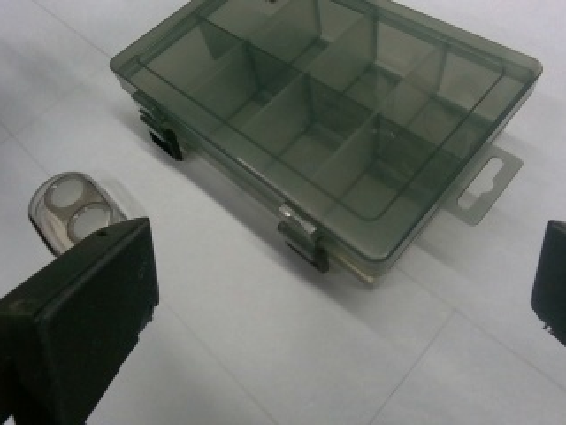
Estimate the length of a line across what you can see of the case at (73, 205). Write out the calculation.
Real size ~ 4.3 cm
Endpoints: (34, 227), (104, 189)
Size in the image = sqrt((104 - 34)**2 + (227 - 189)**2) = 80 px
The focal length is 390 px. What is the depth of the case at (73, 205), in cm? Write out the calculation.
Distance = focal length * real size / size in the image = 390 * 4.3 / 80 = 21.0 cm
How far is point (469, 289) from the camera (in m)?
0.187
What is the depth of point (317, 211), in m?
0.163
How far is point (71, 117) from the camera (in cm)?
27.7
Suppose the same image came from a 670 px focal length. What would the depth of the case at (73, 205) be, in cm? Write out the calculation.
Distance = focal length * real size / size in the image = 670 * 4.3 / 80 = 36.0 cm
